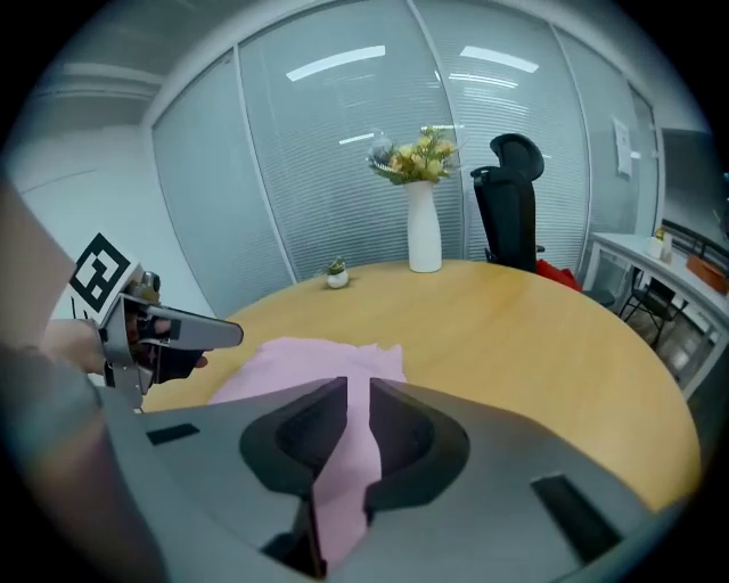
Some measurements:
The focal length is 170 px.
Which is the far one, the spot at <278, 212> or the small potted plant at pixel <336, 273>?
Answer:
The spot at <278, 212>
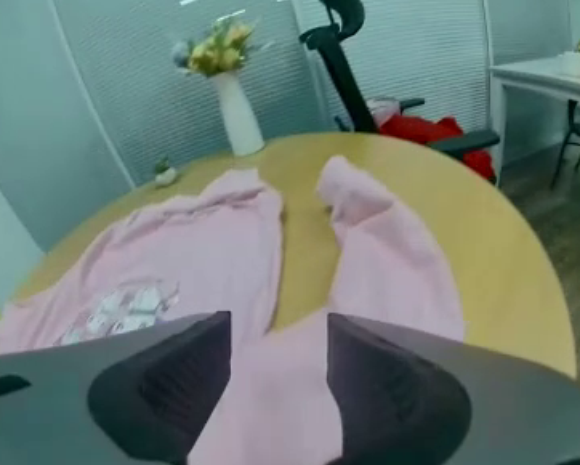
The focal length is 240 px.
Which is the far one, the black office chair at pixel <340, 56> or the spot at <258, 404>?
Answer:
The black office chair at pixel <340, 56>
